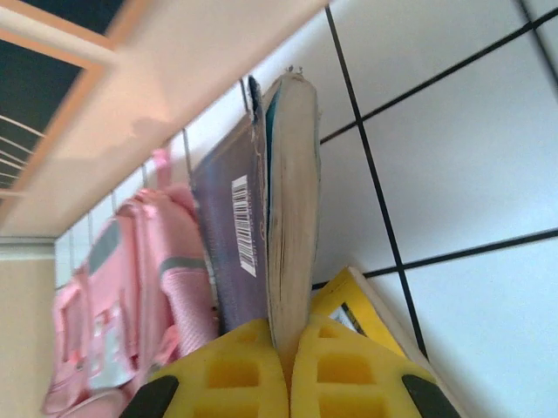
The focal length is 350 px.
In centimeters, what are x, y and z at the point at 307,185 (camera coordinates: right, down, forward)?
(0.6, -0.6, 7.5)

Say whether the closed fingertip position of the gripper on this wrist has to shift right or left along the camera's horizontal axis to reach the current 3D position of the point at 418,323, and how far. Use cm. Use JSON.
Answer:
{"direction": "right", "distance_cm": 7.8}

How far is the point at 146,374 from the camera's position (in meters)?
0.27

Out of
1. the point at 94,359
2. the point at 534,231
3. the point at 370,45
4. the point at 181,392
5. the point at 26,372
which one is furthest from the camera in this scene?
the point at 26,372

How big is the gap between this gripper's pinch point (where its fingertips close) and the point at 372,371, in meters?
0.03

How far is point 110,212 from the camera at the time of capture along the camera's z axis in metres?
0.51

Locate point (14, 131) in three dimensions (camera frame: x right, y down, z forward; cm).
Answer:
(-27.1, -8.4, 34.9)

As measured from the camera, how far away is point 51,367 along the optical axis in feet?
2.21

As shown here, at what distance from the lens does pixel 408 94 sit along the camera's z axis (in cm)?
21.0

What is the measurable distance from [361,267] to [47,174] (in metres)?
0.43

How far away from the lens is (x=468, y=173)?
18.4 cm

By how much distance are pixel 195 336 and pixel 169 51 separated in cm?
22.5

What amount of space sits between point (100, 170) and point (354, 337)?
46.5cm

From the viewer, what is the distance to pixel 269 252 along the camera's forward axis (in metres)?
0.07

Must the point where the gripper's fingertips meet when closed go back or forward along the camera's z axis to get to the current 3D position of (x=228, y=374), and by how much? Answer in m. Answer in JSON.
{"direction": "back", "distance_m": 0.022}

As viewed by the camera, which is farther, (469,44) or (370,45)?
(370,45)

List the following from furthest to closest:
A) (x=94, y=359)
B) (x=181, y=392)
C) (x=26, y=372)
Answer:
(x=26, y=372)
(x=94, y=359)
(x=181, y=392)

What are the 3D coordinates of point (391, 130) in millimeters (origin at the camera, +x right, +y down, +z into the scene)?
(71, -52, 216)

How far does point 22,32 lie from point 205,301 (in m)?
0.23

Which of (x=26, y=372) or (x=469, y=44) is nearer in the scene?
(x=469, y=44)

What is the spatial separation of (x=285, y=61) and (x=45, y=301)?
71.5 cm

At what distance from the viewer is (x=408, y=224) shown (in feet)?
0.67

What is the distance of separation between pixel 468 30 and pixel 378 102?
0.198 feet

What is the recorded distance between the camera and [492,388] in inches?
6.71

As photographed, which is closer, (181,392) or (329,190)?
(181,392)

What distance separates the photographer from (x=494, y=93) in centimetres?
17.8

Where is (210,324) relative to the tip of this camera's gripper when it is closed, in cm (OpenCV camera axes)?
(-5.2, 4.8, 15.9)
